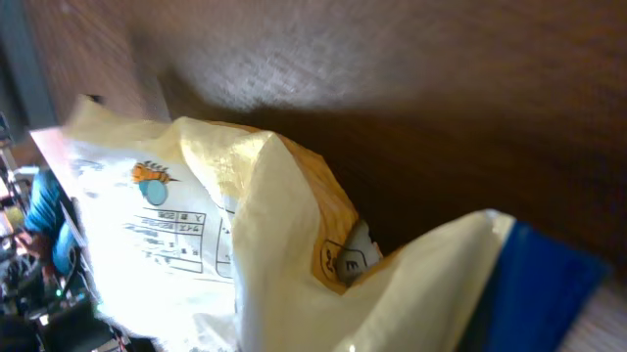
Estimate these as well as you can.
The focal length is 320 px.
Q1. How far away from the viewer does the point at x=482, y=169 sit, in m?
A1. 0.069 m.

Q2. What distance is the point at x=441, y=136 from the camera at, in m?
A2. 0.073 m.

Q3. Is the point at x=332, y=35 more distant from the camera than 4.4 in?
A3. No.

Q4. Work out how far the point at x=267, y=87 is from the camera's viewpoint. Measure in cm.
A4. About 10.9 cm.

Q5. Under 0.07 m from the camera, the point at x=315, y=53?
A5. No.

